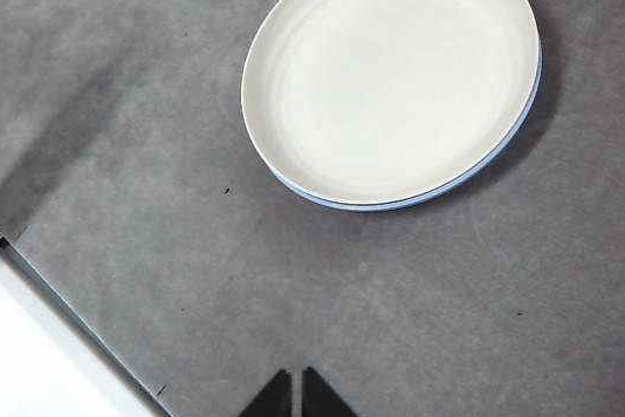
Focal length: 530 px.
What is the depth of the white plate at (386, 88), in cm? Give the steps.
True size ≈ 20.3 cm
Edge pixels: (241, 94), (534, 94)
Apparent size = 534 − 241 = 293 px
Distance = focal length × true size ÷ apparent size = 530 × 20.3 ÷ 293 = 36.7 cm
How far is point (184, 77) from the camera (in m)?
0.477
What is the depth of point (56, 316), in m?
0.432
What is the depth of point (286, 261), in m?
0.376
